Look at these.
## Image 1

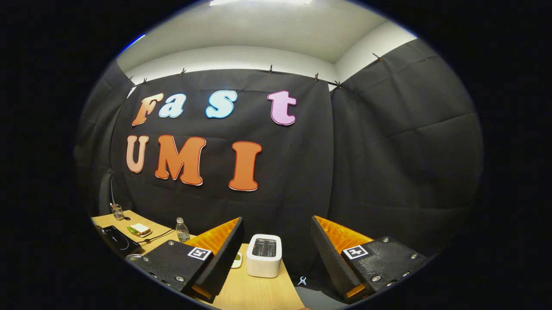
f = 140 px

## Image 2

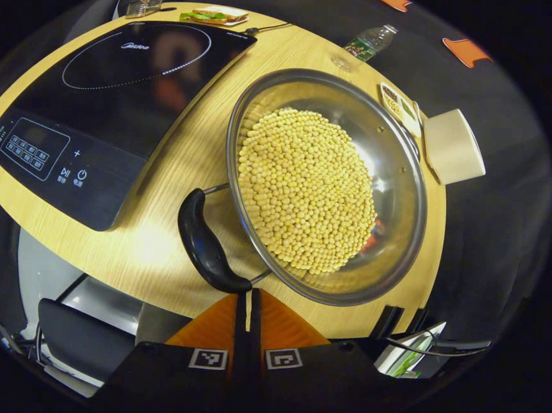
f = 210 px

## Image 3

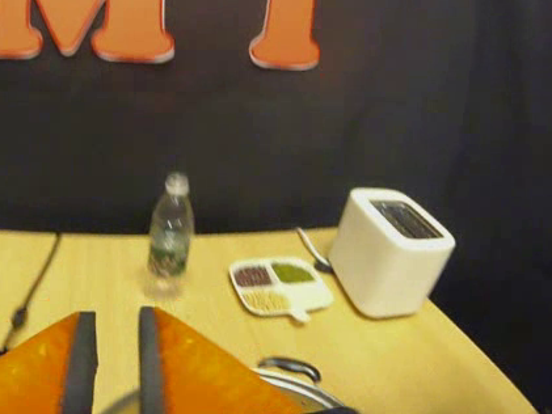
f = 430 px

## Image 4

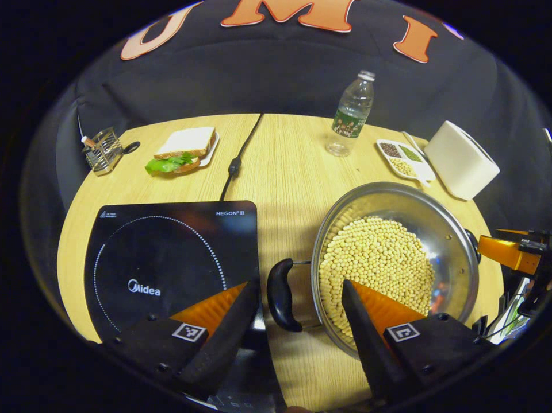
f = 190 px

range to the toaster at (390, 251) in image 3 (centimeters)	54.5
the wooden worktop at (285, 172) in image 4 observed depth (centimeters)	31.8
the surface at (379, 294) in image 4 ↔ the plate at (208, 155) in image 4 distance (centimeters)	35.5
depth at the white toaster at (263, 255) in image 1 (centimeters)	36.2
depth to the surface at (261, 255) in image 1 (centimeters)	36.0
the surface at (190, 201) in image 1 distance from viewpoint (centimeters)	67.3
